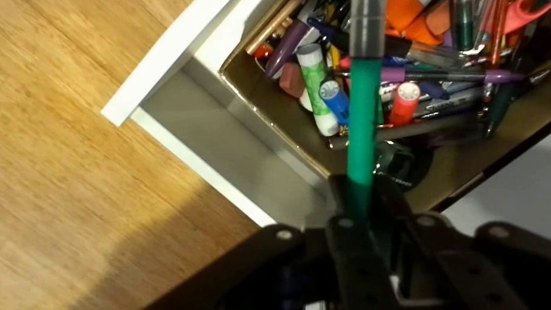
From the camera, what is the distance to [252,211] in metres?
0.35

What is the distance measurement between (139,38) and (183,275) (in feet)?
1.70

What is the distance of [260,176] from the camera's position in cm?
39.1

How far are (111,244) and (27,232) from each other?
0.19m

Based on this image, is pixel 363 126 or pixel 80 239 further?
pixel 80 239

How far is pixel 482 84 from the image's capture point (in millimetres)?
346

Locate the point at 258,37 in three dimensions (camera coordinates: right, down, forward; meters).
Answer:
(-0.013, -0.092, 0.343)

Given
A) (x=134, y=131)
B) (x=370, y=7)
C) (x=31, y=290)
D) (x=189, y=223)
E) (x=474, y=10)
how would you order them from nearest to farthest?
(x=370, y=7)
(x=474, y=10)
(x=134, y=131)
(x=189, y=223)
(x=31, y=290)

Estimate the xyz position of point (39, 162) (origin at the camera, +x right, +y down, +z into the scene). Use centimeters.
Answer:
(-48.0, 1.5, 89.6)

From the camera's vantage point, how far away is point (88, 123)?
0.85 m

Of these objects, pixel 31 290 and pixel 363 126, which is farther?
pixel 31 290

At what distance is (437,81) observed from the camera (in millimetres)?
348

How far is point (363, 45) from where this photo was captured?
0.14 meters

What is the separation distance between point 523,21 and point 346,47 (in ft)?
0.44

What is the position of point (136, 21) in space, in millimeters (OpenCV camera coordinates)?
(-244, -233, 770)

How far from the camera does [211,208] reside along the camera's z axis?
901mm

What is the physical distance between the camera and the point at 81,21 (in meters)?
0.78

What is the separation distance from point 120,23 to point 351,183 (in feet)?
2.38

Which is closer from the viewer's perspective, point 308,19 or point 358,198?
point 358,198

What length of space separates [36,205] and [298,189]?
29.18 inches

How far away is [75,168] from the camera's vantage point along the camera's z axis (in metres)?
0.89

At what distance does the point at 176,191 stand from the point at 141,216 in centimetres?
10.5

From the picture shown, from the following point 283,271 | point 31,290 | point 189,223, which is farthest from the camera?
point 31,290
